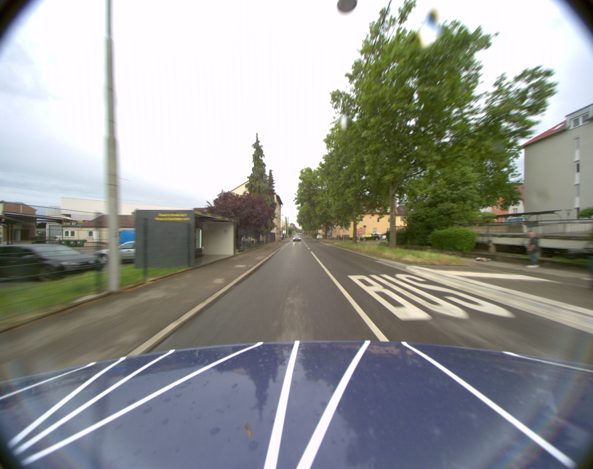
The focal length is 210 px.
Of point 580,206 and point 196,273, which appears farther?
point 580,206

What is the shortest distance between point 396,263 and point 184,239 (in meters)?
9.78

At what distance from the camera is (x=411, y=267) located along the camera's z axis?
8910mm

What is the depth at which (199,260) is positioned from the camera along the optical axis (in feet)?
39.8

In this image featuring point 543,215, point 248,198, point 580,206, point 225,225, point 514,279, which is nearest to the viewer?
point 514,279

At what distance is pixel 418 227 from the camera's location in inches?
799

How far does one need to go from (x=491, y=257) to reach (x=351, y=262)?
27.8ft

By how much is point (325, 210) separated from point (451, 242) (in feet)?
93.3

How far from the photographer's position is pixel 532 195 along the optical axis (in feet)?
92.4

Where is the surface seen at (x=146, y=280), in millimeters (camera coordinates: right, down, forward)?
(-4758, 1374, 6567)

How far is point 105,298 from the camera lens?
15.9 ft

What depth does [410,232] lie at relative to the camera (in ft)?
73.7

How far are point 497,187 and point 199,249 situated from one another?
3980cm

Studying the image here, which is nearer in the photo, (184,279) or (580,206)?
(184,279)

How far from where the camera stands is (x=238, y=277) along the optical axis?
26.4 feet

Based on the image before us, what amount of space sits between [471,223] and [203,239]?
22389 millimetres

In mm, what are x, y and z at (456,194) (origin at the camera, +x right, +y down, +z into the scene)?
(14815, -3904, 19430)

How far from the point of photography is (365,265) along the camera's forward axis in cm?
1063

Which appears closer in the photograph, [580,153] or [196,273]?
[196,273]

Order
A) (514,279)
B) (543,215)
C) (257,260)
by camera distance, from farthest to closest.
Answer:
(543,215), (257,260), (514,279)

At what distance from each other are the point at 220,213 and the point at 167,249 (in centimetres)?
1062

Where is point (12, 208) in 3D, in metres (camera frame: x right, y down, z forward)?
(-58.24, -5.82, 42.52)

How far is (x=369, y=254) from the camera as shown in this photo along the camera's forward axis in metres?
14.5
